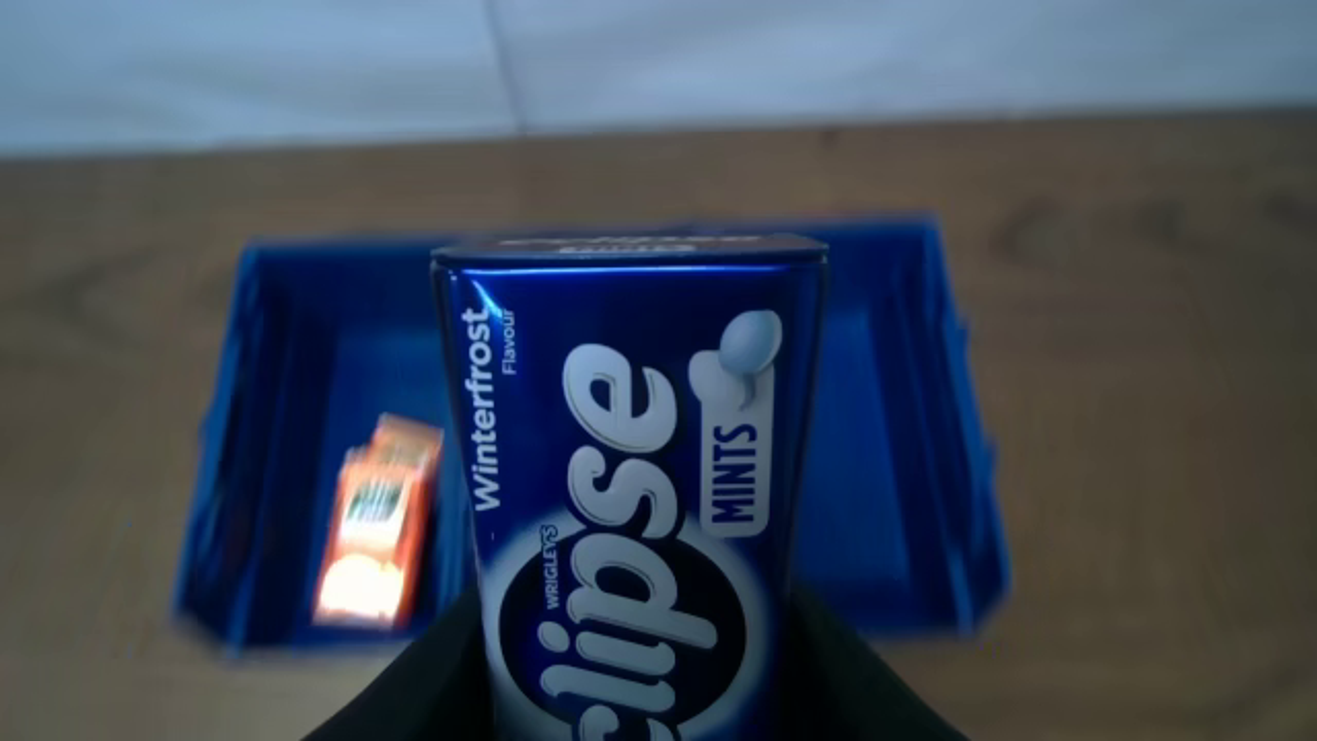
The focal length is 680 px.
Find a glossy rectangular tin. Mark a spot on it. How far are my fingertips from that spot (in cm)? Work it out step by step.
Where the fingertips would meet: pixel (657, 584), depth: about 9.9 cm
Glossy rectangular tin: pixel (626, 412), depth: about 6.3 cm
Ahead = object depth - fingertip depth = 6.3 - 9.9 = -3.6 cm
Right of the fingertips: about -0.3 cm
Down from the fingertips: about -2.7 cm
Distance = sqrt(ahead^2 + right^2 + down^2) = sqrt((-3.6)^2 + (-0.3)^2 + (-2.7)^2) = 4.5 cm
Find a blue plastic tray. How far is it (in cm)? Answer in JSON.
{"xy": [937, 453], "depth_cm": 27.8}
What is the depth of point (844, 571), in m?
0.311
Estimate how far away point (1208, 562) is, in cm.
31.7
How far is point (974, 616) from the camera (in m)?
0.255
